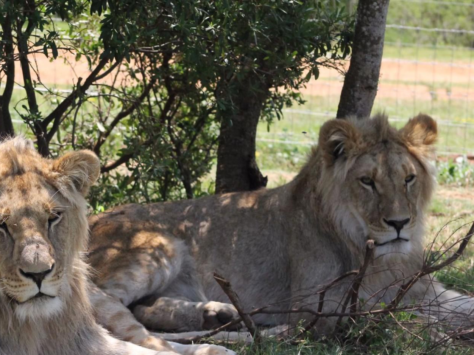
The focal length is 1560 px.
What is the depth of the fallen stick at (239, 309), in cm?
842.2
